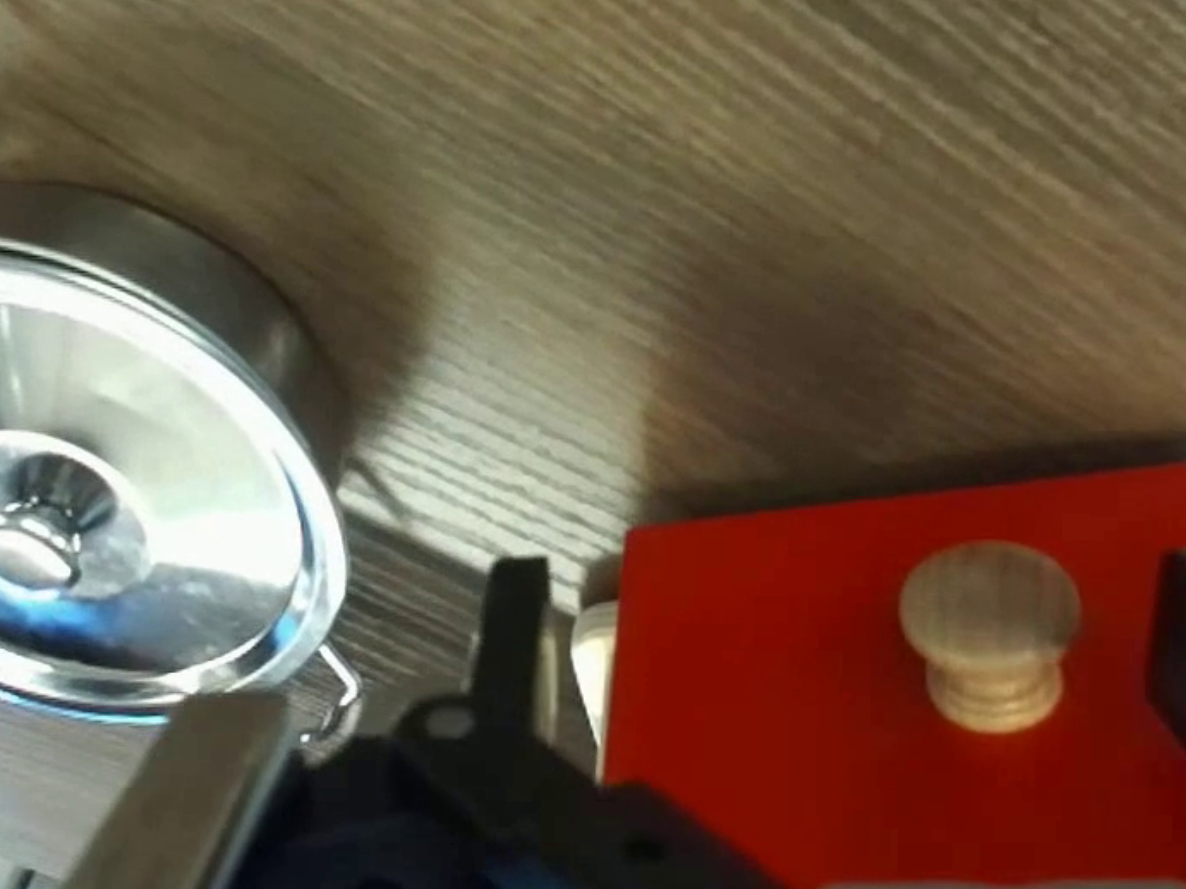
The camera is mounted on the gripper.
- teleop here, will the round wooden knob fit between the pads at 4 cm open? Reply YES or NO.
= YES
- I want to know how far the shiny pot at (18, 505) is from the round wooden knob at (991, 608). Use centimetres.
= 15.2
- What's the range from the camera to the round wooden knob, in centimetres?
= 17.5
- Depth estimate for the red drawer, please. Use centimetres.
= 18.6
